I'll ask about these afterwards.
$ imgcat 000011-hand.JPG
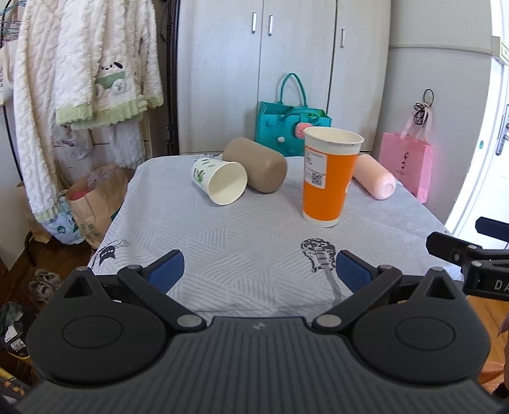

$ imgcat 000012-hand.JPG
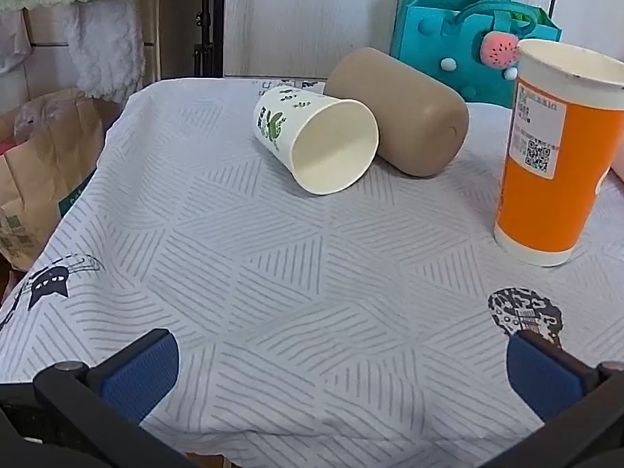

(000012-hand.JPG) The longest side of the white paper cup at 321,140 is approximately 9.3 cm.
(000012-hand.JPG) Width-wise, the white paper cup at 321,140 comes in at 6.5 cm.
